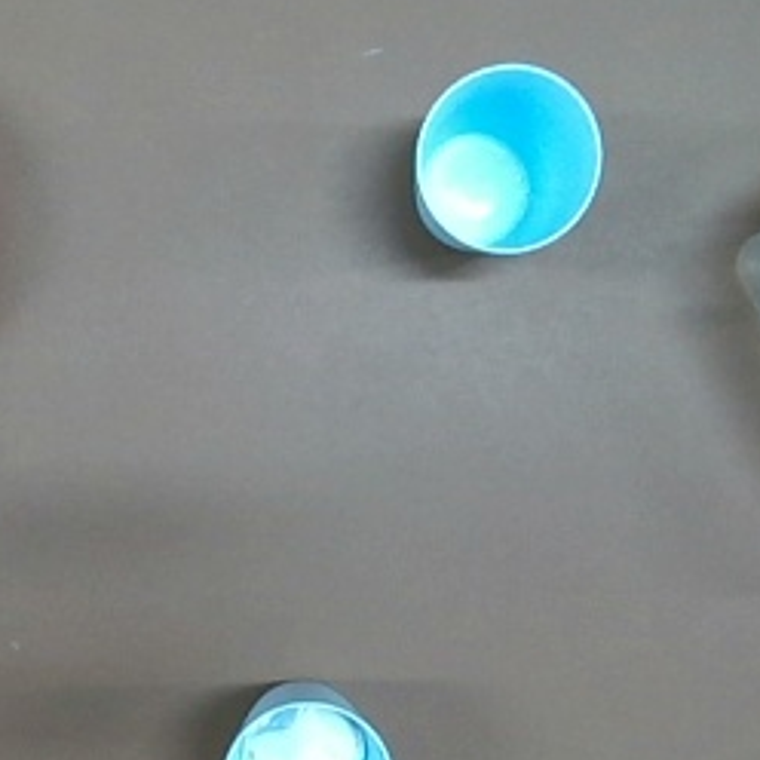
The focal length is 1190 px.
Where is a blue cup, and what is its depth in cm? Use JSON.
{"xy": [513, 145], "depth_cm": 55.5}
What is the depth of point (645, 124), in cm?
56.3
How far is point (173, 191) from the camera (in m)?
0.571
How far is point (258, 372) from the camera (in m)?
0.583
